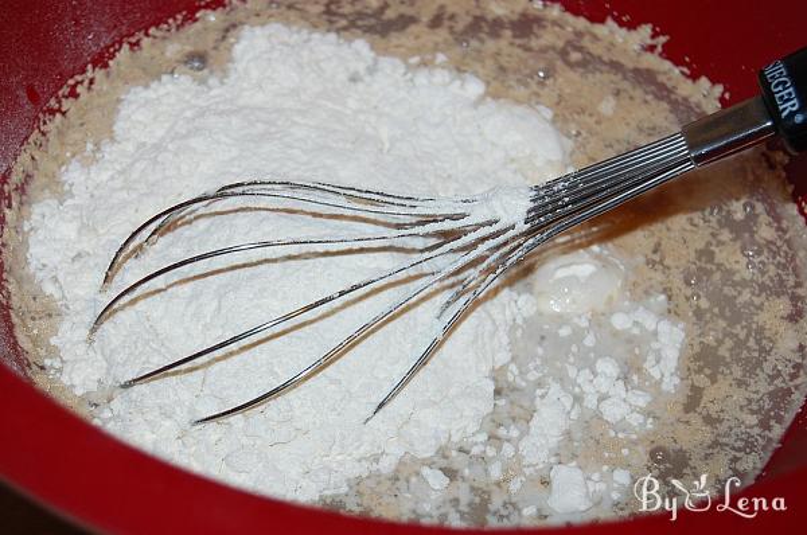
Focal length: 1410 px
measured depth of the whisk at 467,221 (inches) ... 13.5
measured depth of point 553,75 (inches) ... 16.5
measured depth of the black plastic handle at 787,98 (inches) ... 12.9
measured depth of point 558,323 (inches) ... 14.5
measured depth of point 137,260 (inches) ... 14.0
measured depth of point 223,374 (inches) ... 13.4
